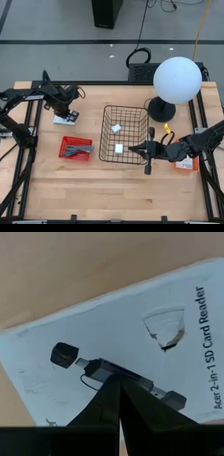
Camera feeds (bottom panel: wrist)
### What lateral correction lines the TCP up with the white card-reader package at (127, 338)? Answer in a sentence.
I'd say 0.5 centimetres right.

### How big a vertical shift, in the tool frame, aims the gripper at the white card-reader package at (127, 338)? Tell me briefly.
Looks like 2.5 centimetres up.

### How far into the scene is the white card-reader package at (127, 338), counting from the camera? Tell me briefly.
Approximately 10.0 centimetres.

